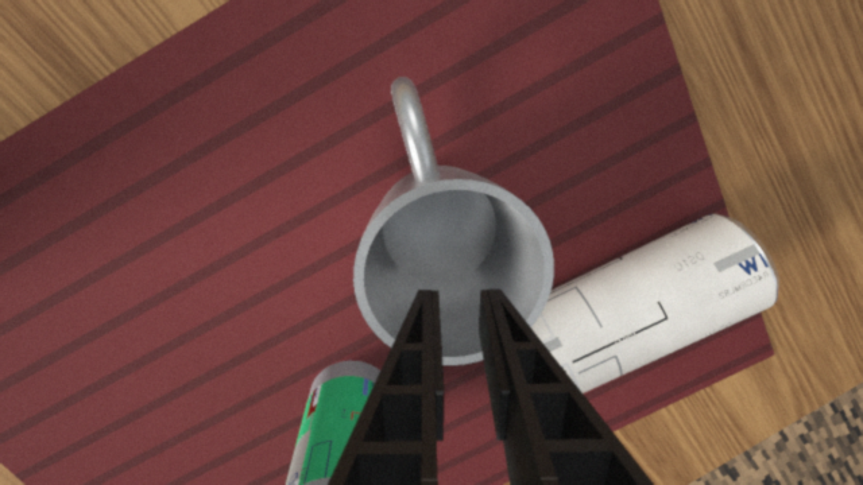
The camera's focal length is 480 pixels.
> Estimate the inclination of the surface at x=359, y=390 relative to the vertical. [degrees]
0°.
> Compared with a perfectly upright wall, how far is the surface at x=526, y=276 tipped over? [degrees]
5°.
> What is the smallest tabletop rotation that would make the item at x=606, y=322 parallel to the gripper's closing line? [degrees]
27°.
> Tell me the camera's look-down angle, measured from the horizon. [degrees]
70°.
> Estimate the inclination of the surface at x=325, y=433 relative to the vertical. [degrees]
0°.
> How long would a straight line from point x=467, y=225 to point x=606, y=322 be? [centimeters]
8.3 cm.
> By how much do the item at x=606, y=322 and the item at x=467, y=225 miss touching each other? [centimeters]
1.5 cm.
